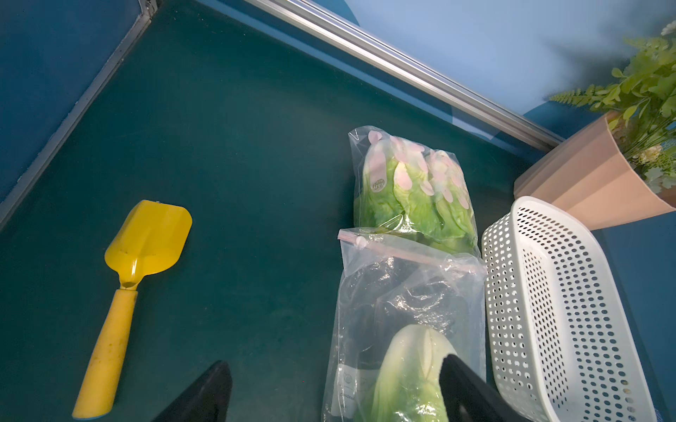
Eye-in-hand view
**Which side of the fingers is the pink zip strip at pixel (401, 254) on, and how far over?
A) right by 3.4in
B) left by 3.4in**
A

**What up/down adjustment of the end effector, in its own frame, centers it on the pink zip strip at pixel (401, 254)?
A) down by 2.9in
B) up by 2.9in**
A

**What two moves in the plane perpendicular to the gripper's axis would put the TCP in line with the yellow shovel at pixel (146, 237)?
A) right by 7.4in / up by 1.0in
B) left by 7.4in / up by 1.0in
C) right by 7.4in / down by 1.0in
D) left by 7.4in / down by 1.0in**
D

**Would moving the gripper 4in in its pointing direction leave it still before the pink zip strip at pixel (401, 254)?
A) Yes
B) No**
A

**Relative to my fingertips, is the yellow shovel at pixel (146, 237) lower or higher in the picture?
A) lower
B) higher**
B

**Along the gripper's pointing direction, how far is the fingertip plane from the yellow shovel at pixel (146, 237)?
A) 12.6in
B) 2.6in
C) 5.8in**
C

